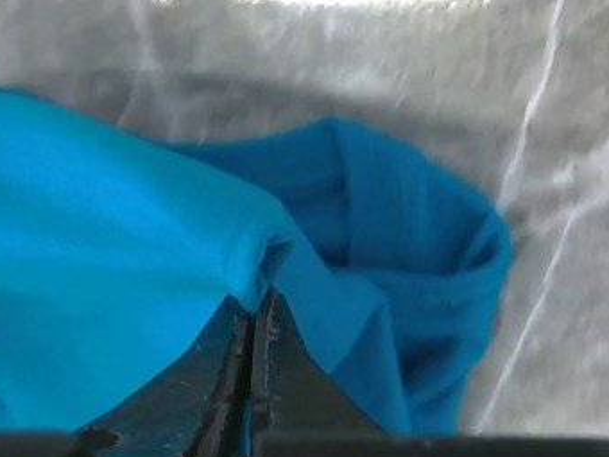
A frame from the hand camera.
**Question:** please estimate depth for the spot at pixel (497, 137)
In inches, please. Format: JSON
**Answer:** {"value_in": 8}

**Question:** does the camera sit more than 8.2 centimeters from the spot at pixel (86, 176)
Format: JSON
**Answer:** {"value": true}

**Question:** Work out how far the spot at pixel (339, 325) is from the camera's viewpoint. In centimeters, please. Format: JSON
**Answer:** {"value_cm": 19}

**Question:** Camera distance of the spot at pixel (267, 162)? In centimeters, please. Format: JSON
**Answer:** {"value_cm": 23}

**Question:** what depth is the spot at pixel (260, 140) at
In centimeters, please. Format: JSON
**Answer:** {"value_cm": 23}

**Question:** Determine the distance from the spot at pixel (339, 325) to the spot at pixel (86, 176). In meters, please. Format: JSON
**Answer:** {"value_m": 0.08}

